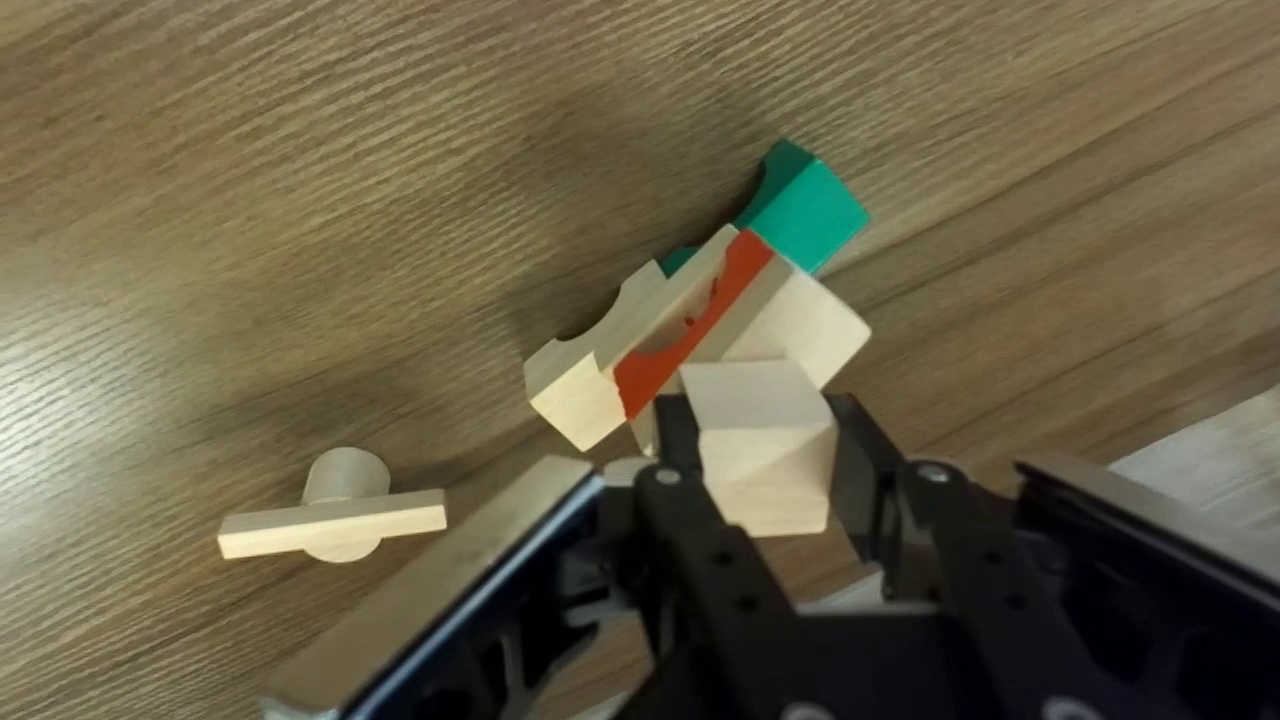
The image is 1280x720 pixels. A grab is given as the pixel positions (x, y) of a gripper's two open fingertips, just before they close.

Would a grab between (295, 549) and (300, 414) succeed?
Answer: Yes

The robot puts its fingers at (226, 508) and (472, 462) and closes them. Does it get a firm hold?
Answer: Yes

